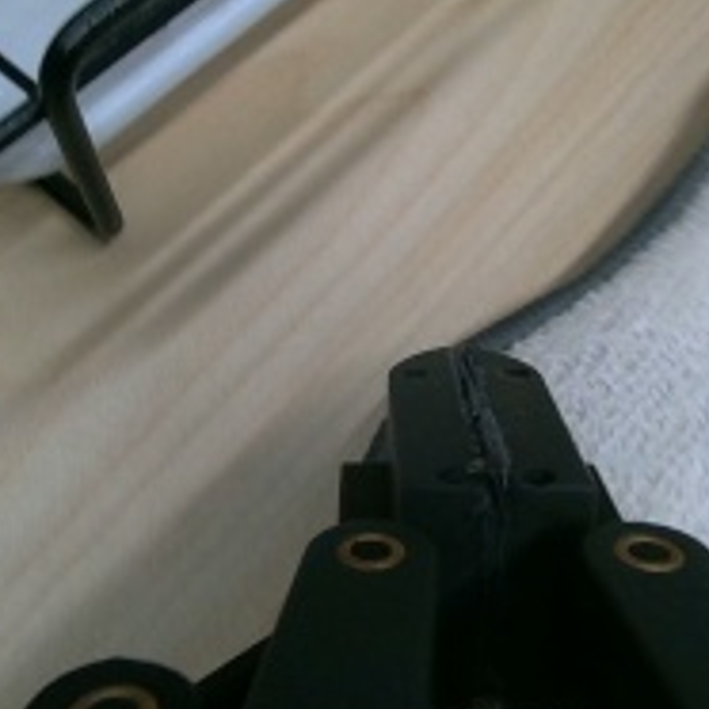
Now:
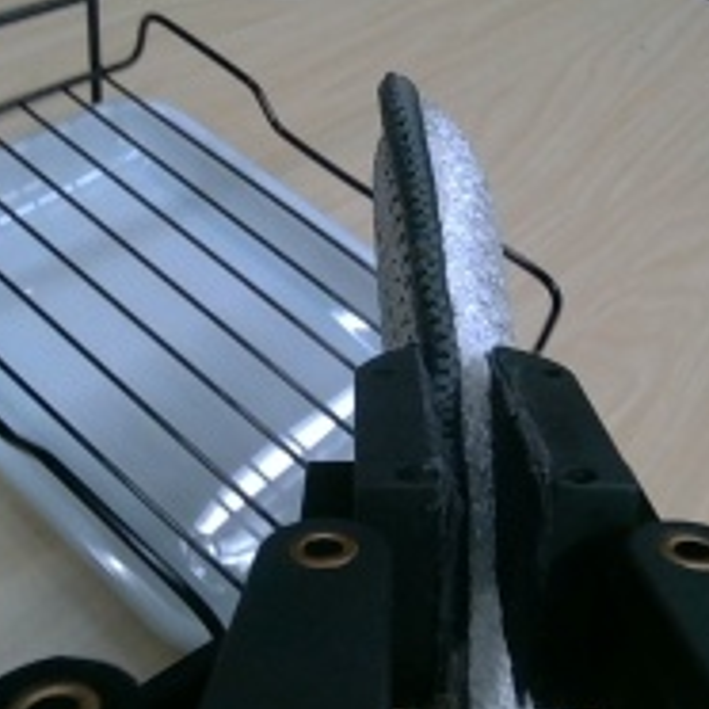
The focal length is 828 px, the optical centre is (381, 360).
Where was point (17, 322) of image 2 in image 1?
out of view
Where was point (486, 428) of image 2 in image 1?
moved
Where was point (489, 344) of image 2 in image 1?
moved
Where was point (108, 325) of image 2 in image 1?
out of view
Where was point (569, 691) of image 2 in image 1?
on the gripper
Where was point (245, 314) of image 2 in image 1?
out of view
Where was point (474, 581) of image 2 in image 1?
moved
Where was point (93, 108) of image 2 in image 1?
out of view
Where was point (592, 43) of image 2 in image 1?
out of view
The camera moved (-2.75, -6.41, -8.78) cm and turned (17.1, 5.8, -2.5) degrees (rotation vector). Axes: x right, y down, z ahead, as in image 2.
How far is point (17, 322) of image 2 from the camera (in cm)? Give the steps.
Match in image 1: out of view, so can't triangulate
Estimated depth ~ 25.5 cm
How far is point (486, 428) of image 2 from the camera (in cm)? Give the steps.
Match in image 1: it moved, so can't triangulate
Estimated depth ~ 10.5 cm
